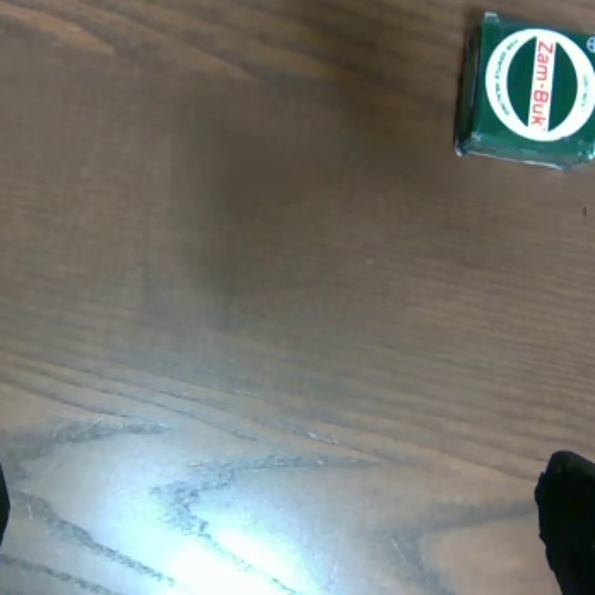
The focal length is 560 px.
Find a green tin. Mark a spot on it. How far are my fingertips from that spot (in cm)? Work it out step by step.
Where the fingertips would meet: pixel (262, 485), depth ≈ 9.5 cm
Green tin: pixel (530, 82), depth ≈ 26.5 cm
Ahead = object depth - fingertip depth = 26.5 - 9.5 = 17.0 cm
Right of the fingertips ≈ 12.7 cm
Down from the fingertips ≈ -13.3 cm
Distance = √(ahead² + right² + down²) = √(17.0² + 12.7² + (-13.3)²) = 25.0 cm
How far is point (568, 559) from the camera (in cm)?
8.3
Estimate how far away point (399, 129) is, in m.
0.289
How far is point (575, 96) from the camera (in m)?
0.265
